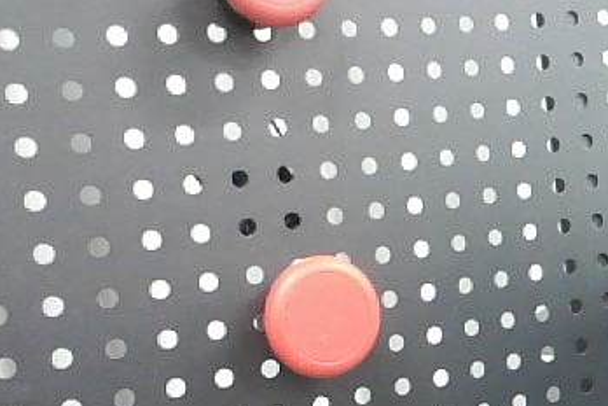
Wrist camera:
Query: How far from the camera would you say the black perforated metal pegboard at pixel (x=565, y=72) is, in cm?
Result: approx. 33.6 cm
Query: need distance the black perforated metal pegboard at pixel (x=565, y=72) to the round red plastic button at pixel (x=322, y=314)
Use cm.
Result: approx. 14.4 cm
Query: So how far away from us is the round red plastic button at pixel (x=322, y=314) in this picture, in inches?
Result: approx. 10.8 in
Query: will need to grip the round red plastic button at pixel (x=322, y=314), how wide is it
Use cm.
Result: approx. 3.9 cm
